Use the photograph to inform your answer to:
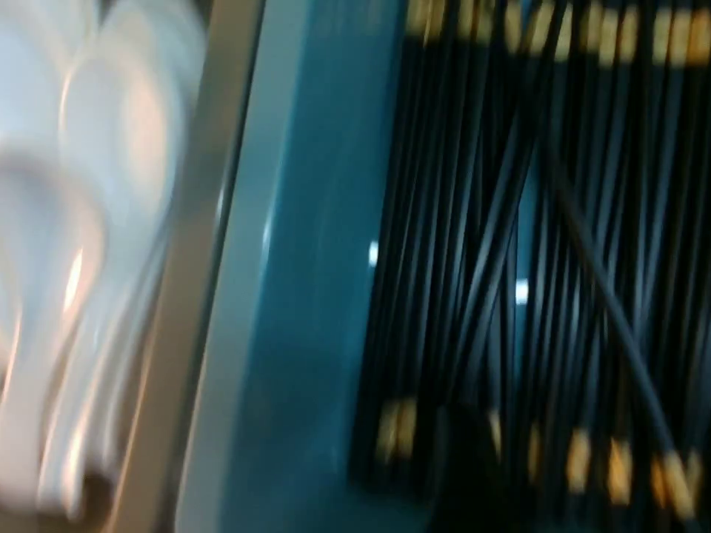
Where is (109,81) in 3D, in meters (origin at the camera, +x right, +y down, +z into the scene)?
(-0.070, -0.053, 0.193)

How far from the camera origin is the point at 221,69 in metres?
0.199

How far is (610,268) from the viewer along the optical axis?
253 mm

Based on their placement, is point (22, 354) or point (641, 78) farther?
point (641, 78)

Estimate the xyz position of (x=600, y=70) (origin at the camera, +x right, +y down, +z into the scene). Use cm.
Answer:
(9.4, -7.5, 26.0)

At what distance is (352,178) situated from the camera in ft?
0.814

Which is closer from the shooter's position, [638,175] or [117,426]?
[117,426]

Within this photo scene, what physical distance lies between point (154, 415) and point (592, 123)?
0.190 m

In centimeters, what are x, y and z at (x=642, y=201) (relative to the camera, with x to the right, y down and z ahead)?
(10.7, -2.4, 25.1)

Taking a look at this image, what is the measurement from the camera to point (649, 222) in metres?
0.254

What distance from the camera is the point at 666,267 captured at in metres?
0.251

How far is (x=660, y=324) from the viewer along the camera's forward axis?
0.249m

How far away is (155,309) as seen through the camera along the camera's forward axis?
0.195 m

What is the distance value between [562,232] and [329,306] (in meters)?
0.094

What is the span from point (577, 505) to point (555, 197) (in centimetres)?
11.6

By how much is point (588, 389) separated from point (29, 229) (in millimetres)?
199

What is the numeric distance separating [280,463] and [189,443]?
0.127 feet

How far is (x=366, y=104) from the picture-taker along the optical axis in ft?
0.831

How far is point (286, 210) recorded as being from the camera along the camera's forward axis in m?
0.203

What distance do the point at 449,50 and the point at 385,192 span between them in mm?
61

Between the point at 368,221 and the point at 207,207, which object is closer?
the point at 207,207
